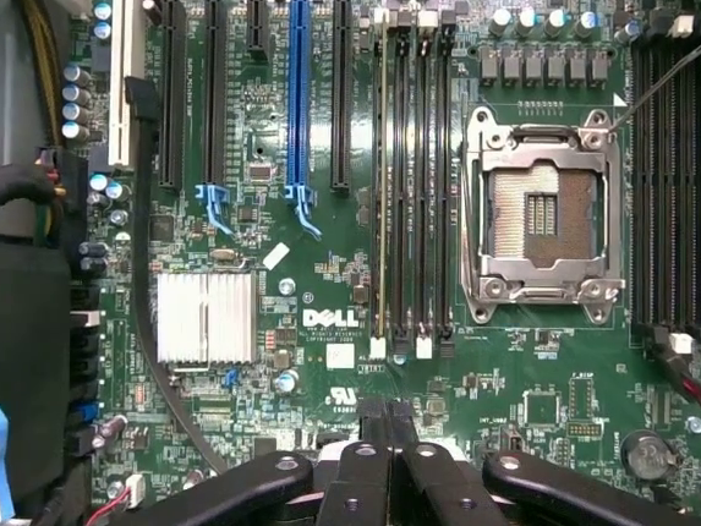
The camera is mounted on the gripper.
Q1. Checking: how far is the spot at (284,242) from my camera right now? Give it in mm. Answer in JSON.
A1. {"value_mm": 233}

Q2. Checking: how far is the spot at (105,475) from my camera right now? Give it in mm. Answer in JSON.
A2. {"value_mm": 233}

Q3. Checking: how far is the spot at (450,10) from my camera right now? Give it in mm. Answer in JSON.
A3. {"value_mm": 215}

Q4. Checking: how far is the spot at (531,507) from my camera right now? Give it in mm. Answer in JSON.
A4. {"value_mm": 95}

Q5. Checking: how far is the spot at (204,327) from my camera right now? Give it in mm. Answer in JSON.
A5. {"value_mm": 227}

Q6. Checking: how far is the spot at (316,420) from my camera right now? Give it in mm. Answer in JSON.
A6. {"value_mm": 230}

